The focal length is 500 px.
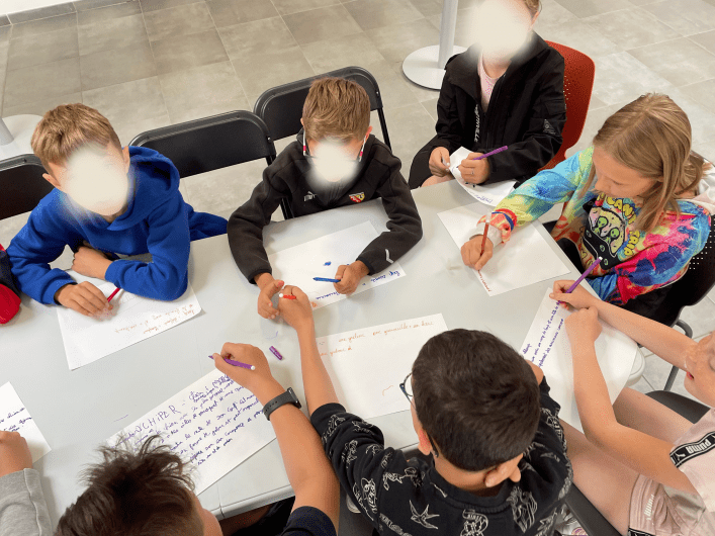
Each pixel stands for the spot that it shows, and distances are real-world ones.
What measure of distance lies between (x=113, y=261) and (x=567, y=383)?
108 cm

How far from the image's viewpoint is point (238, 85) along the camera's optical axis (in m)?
3.16

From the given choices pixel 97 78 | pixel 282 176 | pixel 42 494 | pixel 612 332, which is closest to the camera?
pixel 42 494

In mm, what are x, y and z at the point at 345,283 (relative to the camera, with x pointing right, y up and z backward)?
(-28, -36, -1154)

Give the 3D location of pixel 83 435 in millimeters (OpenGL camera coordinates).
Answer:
(-526, -321, -969)

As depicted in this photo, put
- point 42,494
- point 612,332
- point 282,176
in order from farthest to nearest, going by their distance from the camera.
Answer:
point 282,176 → point 612,332 → point 42,494

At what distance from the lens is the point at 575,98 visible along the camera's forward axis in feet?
5.55

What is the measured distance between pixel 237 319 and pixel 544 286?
71 cm

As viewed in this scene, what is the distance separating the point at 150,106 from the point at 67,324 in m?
2.29

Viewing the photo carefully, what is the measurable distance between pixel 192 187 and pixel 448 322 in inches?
75.2

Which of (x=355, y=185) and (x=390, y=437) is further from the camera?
(x=355, y=185)

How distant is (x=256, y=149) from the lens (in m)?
1.60

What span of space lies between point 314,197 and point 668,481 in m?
1.05

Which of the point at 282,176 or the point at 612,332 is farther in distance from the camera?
the point at 282,176

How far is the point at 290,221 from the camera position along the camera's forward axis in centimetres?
134

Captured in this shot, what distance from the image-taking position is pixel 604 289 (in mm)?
1321

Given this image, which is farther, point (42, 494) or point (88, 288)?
point (88, 288)

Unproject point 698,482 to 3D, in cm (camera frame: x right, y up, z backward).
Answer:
(57, -36, -84)

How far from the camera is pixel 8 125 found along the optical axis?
2.93 meters

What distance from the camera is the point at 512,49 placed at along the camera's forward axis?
5.00 ft

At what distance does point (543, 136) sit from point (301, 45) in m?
2.36

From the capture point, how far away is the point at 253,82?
3166mm

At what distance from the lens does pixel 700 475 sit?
0.84 metres
